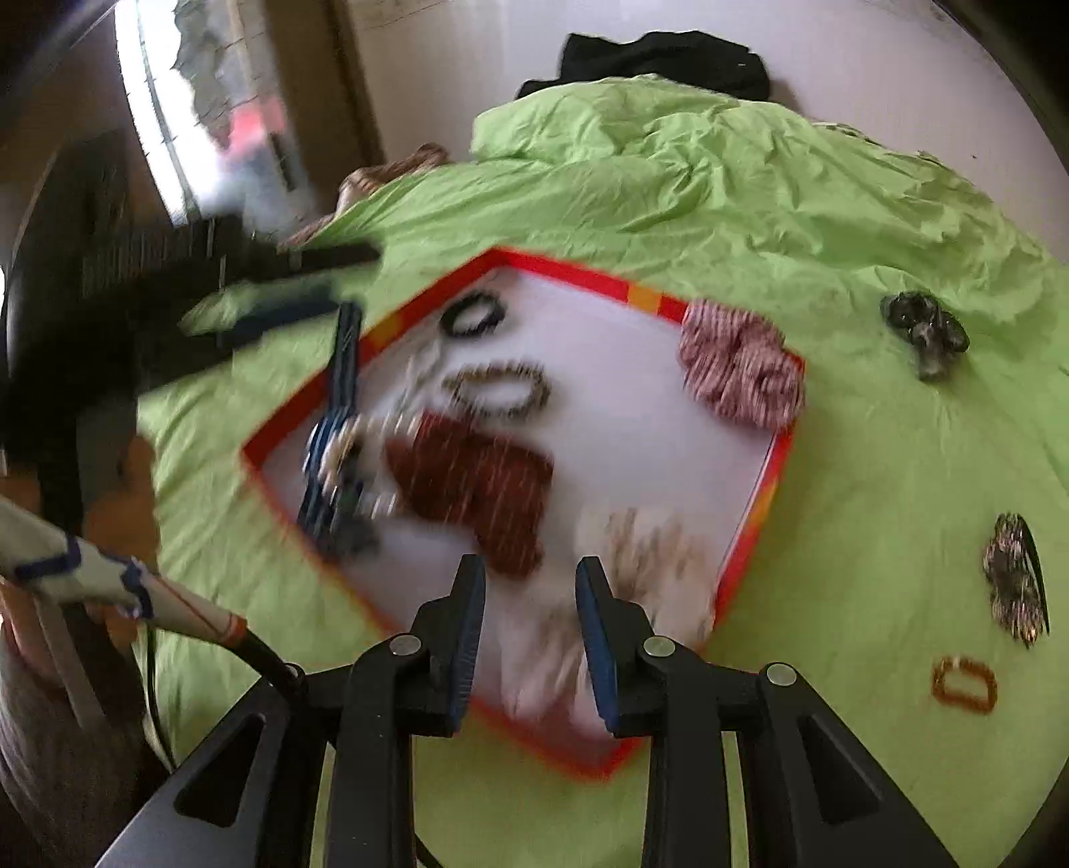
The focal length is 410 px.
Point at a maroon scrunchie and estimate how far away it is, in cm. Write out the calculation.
Position in the image: (482, 487)
Endpoints: (385, 450), (542, 523)
Size in the image = √((542 - 385)² + (523 - 450)²) = 173 px
True size ≈ 7.1 cm
Distance from the camera = focal length × true size / size in the image = 410 × 7.1 / 173 = 16.8 cm
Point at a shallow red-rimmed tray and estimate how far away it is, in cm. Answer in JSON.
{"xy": [601, 281], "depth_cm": 28.5}
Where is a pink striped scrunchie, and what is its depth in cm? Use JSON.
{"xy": [738, 371], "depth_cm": 20.4}
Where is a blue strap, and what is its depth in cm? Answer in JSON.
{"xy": [333, 414], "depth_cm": 23.6}
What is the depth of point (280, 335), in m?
0.31
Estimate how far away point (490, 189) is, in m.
0.40
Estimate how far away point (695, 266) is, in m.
0.34
